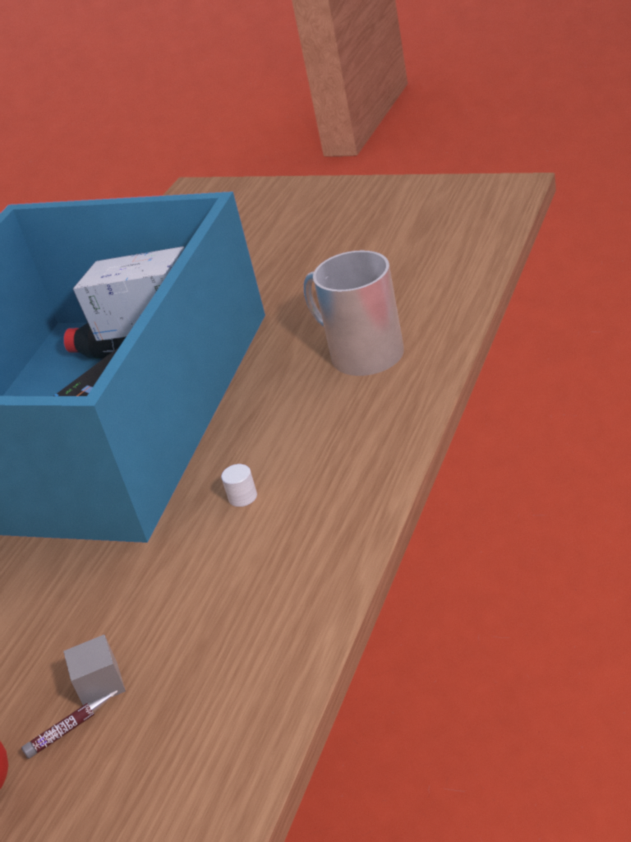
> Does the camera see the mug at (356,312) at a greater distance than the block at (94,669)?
yes
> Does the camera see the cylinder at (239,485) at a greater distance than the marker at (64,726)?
yes
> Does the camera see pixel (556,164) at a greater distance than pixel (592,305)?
yes
